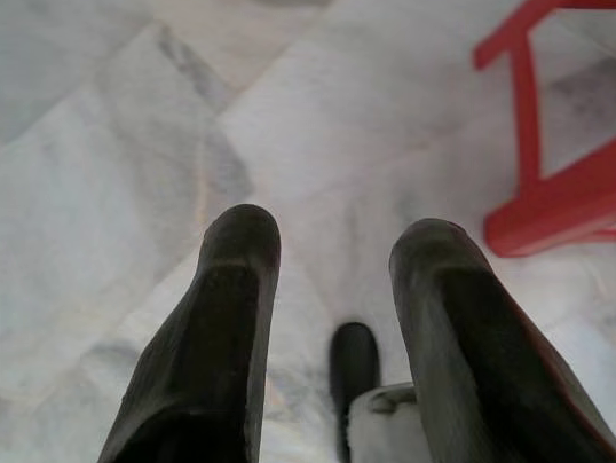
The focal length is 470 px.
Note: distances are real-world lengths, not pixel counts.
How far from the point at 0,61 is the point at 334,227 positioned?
64.1cm

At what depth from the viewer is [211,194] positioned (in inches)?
26.71

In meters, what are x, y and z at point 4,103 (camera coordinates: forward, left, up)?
(0.749, 0.500, 0.210)

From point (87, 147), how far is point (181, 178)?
0.159 m

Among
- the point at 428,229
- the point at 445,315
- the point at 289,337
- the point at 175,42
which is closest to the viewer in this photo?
the point at 445,315

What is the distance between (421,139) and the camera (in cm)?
69.0

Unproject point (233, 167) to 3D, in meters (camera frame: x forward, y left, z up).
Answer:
(0.684, 0.111, 0.094)

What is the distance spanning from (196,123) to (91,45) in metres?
0.246

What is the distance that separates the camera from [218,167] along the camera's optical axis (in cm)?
68.4

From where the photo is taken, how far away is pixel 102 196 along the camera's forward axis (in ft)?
2.243

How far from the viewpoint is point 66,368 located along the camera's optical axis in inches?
25.64

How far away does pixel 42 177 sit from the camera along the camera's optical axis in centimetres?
69.6

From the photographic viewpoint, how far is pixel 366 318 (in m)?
0.651

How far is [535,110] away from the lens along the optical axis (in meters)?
0.565

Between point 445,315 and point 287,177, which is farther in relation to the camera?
point 287,177

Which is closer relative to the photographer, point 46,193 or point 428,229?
point 428,229

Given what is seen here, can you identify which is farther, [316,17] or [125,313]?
[316,17]

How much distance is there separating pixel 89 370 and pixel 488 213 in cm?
60.5

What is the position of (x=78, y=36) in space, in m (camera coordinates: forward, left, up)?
(0.764, 0.386, 0.328)

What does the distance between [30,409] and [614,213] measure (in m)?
0.753

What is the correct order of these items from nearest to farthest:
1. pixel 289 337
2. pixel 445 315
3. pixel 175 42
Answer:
pixel 445 315 < pixel 289 337 < pixel 175 42

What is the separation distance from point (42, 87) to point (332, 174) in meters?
0.499

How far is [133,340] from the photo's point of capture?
0.653 metres
